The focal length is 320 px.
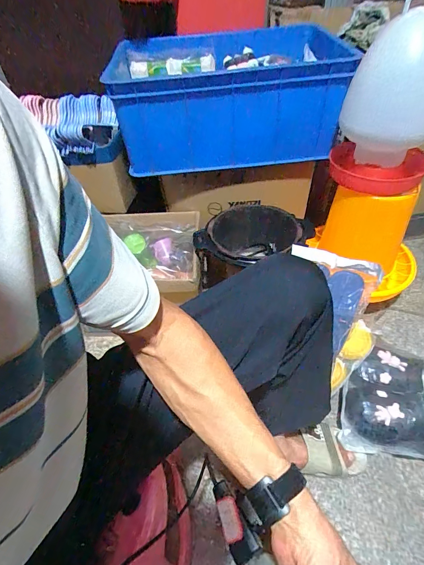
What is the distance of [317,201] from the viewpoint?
3.125 ft

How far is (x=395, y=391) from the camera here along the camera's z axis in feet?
2.286

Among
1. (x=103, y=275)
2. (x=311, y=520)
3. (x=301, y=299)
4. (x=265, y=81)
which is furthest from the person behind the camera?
(x=265, y=81)

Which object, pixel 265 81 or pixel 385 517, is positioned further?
pixel 265 81

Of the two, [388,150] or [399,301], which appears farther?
[399,301]

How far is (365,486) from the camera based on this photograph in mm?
637

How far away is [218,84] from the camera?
2.301 feet

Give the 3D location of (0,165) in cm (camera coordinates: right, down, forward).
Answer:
(-12.0, -6.6, 17.9)

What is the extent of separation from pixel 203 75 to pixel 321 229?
1.995 feet

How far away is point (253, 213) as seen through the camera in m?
0.942

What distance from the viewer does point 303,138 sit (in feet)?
2.678

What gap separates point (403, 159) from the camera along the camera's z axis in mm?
768

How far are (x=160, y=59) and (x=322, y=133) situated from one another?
51.2cm

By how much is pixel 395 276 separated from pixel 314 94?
579 mm

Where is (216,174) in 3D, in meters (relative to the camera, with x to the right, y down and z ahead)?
(0.014, -0.319, 0.938)

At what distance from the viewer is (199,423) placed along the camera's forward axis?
0.335 metres

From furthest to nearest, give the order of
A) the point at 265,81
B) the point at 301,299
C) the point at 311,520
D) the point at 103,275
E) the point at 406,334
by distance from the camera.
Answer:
1. the point at 406,334
2. the point at 265,81
3. the point at 301,299
4. the point at 311,520
5. the point at 103,275

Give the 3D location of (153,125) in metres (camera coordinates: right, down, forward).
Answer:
(-0.147, -0.393, 0.791)

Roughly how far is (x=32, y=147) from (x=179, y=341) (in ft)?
0.703

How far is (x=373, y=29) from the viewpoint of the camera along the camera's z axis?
88.9 cm

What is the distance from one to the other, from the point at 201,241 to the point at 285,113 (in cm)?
37.3

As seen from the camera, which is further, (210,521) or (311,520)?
(210,521)

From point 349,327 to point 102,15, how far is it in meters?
0.980
